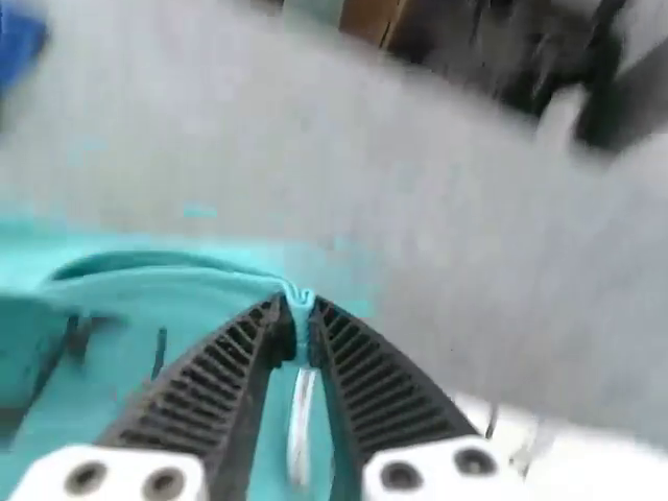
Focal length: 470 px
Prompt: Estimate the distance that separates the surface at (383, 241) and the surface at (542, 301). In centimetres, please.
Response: ~11.3 centimetres

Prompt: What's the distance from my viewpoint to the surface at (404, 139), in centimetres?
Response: Roughly 33.9 centimetres from the viewpoint.

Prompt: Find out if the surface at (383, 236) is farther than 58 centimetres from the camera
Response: no

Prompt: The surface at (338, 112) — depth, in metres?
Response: Looks like 0.337 metres.

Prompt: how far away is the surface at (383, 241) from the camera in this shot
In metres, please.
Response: 0.310 metres.

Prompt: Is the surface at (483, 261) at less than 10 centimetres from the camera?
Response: no

